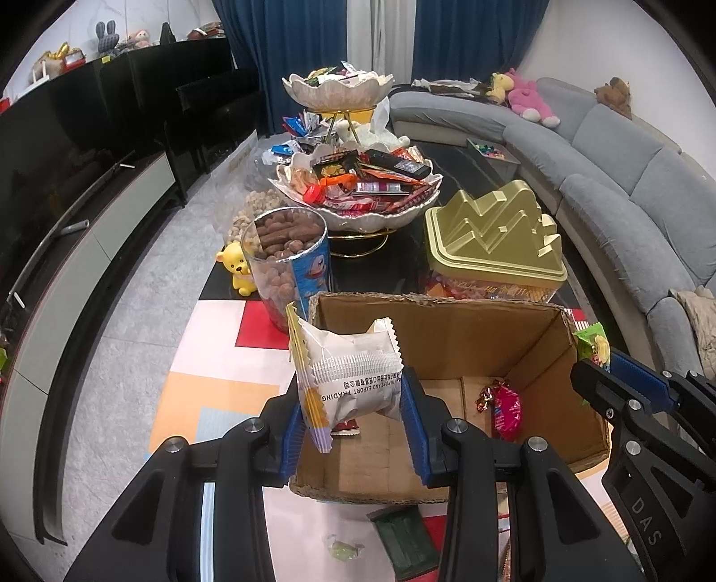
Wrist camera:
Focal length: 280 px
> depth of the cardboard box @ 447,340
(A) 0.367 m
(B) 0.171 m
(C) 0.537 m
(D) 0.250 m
(D)
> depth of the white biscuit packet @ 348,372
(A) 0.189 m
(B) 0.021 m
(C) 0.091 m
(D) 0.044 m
(C)
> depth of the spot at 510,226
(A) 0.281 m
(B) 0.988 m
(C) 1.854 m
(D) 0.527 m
(A)
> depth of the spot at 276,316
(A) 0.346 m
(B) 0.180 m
(A)
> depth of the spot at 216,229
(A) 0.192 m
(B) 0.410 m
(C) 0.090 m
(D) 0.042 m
(B)
